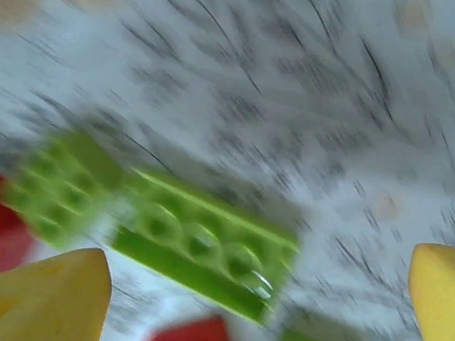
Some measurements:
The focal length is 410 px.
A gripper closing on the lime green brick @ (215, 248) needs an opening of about 0.032 meters.
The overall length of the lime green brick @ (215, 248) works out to 0.059 meters.
